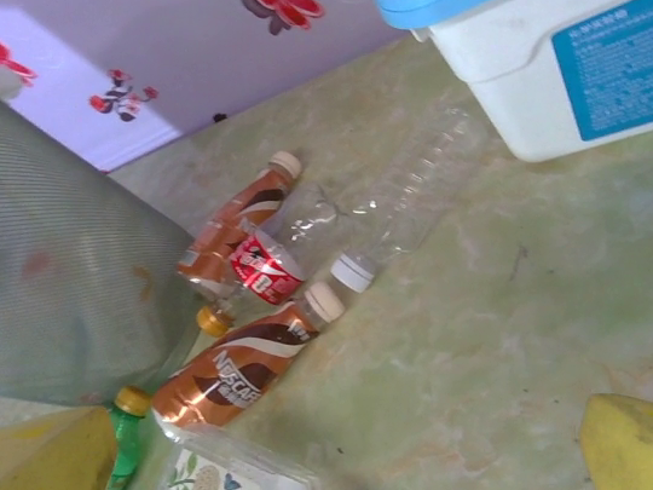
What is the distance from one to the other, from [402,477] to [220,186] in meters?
0.404

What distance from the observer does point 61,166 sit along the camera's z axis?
38.9cm

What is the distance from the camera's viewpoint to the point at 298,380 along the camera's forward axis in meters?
0.378

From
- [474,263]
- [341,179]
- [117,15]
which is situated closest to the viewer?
[474,263]

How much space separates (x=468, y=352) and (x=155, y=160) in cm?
59.4

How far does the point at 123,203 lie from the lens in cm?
44.6

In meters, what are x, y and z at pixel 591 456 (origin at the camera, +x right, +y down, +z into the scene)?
(0.051, 0.041, 0.090)

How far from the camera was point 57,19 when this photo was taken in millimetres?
575

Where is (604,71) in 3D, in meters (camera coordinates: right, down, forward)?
(0.156, -0.097, 0.258)

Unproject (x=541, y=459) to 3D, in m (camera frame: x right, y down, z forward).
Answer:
(0.119, 0.118, 0.257)

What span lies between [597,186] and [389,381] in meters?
0.194

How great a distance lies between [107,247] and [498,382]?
13.03 inches

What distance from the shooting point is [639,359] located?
25.2cm

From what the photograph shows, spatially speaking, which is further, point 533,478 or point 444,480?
point 444,480

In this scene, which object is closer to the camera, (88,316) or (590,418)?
(590,418)

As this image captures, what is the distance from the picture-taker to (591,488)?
0.238 meters

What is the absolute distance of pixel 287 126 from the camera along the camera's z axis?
56.3 cm

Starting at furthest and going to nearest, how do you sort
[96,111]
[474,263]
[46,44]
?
[96,111] → [46,44] → [474,263]

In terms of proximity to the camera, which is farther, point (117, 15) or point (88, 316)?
point (117, 15)

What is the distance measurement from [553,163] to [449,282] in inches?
4.51

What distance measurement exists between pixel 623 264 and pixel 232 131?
1.635ft

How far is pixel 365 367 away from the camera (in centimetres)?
34.9

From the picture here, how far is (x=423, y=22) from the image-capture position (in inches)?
8.79
